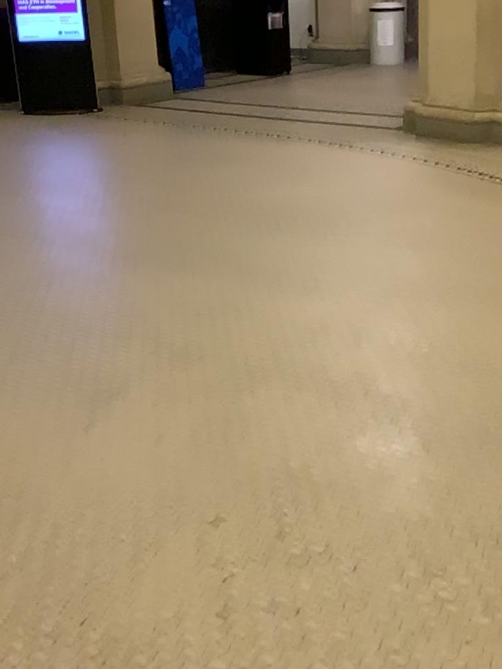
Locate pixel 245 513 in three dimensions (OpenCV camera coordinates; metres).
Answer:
(-0.02, 0.50, 3.09)

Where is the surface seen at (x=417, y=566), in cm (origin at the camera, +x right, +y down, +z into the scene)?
(42, 58, 276)

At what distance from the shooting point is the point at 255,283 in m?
5.02

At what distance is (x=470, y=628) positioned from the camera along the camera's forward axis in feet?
8.15

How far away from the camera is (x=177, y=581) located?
2770 mm

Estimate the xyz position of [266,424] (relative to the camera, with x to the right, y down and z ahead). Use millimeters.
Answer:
(51, 296, 3632)

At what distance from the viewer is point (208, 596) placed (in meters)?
2.69

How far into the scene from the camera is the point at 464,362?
13.2 feet

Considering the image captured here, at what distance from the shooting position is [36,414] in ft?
12.5

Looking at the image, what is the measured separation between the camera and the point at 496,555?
278 cm

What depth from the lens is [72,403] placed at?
12.7 feet

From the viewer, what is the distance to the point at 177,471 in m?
3.35
